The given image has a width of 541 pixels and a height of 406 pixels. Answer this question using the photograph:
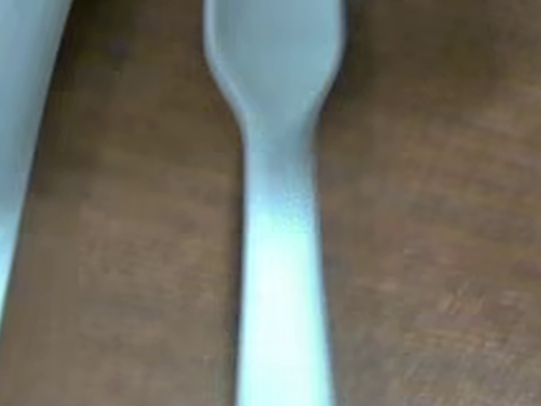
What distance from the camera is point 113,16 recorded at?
0.162 metres

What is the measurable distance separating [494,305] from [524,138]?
35 millimetres

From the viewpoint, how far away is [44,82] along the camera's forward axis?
154 millimetres

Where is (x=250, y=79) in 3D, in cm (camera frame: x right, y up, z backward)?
(-0.3, 2.3, -15.5)

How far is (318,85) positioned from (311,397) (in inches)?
2.31

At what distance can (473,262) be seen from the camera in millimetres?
164

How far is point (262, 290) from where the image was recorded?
154 mm

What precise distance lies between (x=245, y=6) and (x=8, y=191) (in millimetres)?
54

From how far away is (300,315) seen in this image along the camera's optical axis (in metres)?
0.155

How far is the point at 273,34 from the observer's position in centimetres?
15.6

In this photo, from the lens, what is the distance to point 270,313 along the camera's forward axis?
15.4 cm

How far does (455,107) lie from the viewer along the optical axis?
0.539ft

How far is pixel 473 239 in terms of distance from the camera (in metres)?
0.164

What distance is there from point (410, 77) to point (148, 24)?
0.169 ft

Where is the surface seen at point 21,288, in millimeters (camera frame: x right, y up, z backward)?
(-45, -16, -160)

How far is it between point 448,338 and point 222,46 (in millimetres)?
72

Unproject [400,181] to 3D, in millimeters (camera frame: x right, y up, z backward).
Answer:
(26, 4, -163)

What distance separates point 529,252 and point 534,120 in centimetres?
2.7
